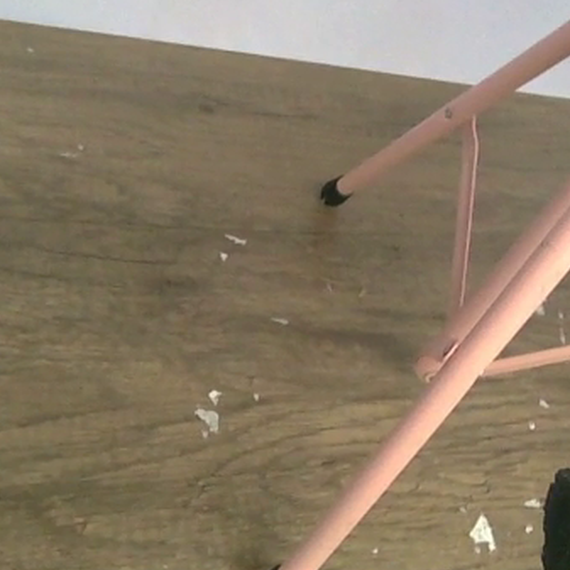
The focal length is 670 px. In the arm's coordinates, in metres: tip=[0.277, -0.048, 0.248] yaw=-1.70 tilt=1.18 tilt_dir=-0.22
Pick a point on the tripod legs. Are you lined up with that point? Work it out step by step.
Tripod legs: at (531, 269)
Spot straight below the gripper: below the image
Offset right in the image ≈ 0.118 m
Offset up in the image ≈ 0.118 m
Image right, in the arm's axes = (cos(yaw), sin(yaw)) = (cos(-1.70), sin(-1.70)) = (-0.129, -0.992)
Image up, in the arm's axes = (-sin(yaw), cos(yaw)) = (0.992, -0.129)
Move = offset right · image right + offset up · image up = 0.118 · (-0.129, -0.992) + 0.118 · (0.992, -0.129) = (0.102, -0.132) m
Goal = tip + move = (0.277, -0.048) + (0.102, -0.132) = (0.379, -0.180) m
Length of the move = √(0.102² + (-0.132)²) = 0.167 m
Lined up (within 0.02 m)? 0.167 ≥ 0.02, so no
